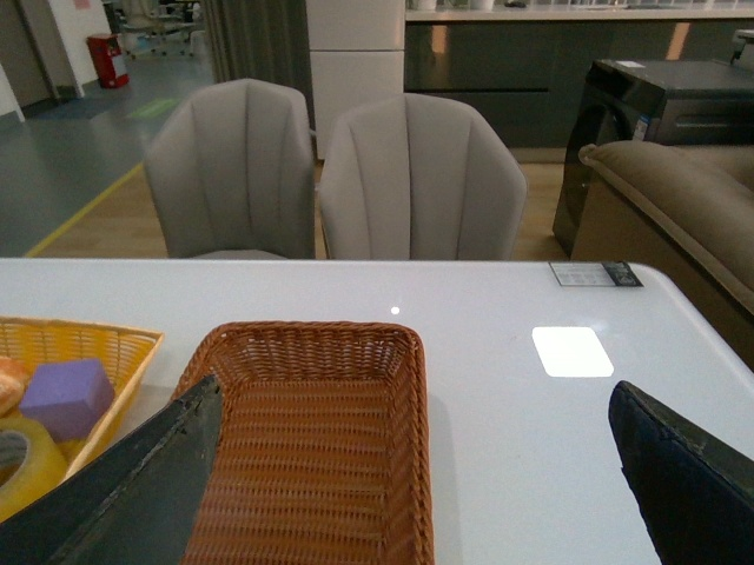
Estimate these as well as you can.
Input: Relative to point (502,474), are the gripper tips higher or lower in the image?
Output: The gripper tips are higher in the image.
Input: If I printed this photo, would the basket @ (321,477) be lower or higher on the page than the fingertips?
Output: In the photo, the basket @ (321,477) appears lower than the fingertips.
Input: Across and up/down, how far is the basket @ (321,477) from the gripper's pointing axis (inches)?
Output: Move the gripper 2.5 in to the left and 12.4 in down.
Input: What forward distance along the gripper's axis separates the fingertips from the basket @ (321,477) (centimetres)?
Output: Approximately 22.3 cm.
